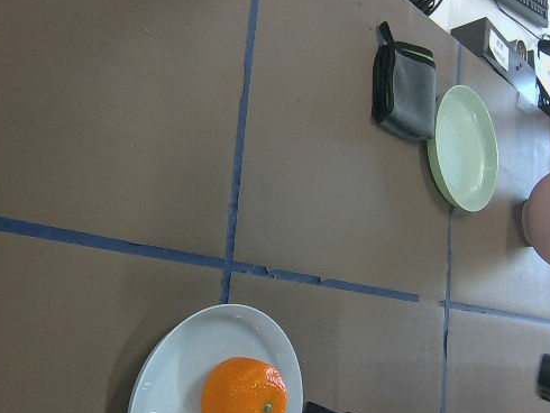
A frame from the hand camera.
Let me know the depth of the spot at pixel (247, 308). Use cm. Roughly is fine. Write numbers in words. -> forty-seven centimetres
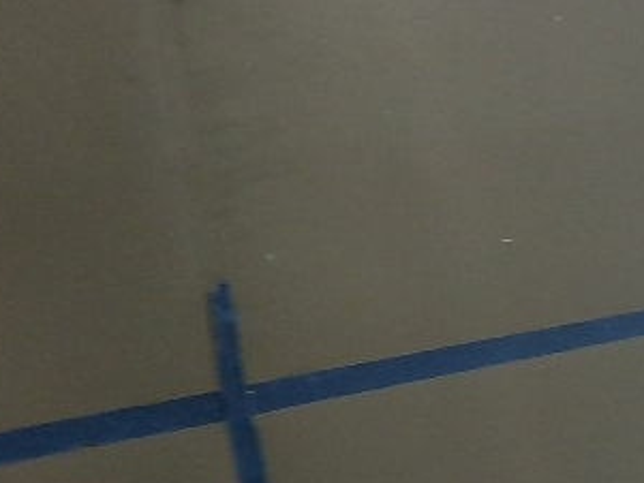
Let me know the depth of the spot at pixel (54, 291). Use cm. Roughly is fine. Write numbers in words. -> thirty-three centimetres
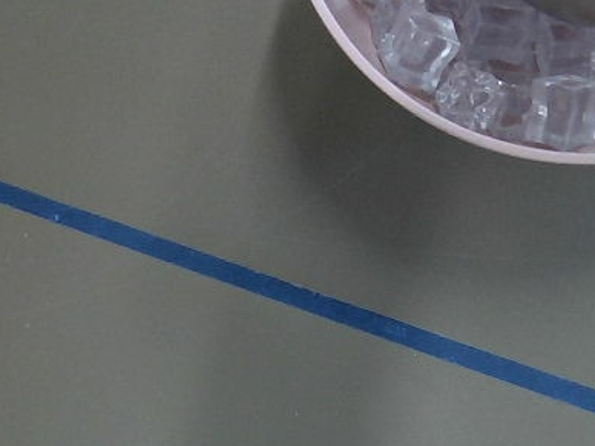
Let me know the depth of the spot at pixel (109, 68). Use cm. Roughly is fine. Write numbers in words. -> thirty-five centimetres
